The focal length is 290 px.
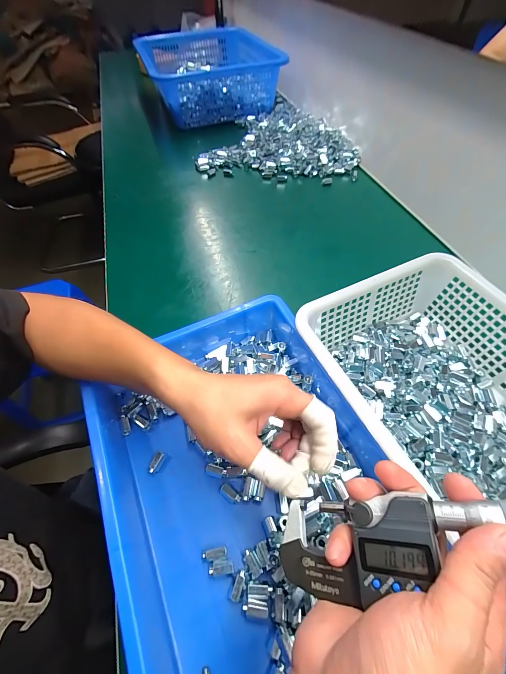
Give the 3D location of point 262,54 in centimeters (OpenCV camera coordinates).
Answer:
(2.7, -83.7, 86.6)

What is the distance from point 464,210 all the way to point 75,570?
834 mm

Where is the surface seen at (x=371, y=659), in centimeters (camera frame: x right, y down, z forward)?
(4.8, 13.1, 11.8)

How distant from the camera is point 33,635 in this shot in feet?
0.83

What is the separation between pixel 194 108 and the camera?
765 mm

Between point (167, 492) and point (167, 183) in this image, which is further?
point (167, 183)

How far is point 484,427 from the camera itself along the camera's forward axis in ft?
1.03

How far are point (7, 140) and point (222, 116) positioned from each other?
1.18 meters

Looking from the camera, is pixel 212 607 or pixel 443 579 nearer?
pixel 443 579

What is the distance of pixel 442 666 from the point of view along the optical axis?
4.36 inches

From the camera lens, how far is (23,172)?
1.29 meters

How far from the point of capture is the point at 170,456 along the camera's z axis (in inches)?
12.59

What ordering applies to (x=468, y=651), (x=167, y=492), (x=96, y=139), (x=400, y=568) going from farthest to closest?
(x=96, y=139) > (x=167, y=492) > (x=400, y=568) > (x=468, y=651)

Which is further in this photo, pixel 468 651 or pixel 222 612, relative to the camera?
pixel 222 612

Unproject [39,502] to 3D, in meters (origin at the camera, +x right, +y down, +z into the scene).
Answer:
(-0.220, 0.170, 0.300)

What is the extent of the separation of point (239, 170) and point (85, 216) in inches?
56.97

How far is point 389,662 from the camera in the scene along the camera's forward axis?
0.377 feet

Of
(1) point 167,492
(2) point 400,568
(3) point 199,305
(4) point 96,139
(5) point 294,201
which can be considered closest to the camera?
(2) point 400,568

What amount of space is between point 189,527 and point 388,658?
0.678 feet

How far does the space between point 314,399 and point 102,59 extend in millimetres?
2114

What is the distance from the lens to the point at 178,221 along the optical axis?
566mm

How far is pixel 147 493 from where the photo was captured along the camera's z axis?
0.983 feet

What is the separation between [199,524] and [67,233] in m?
2.03
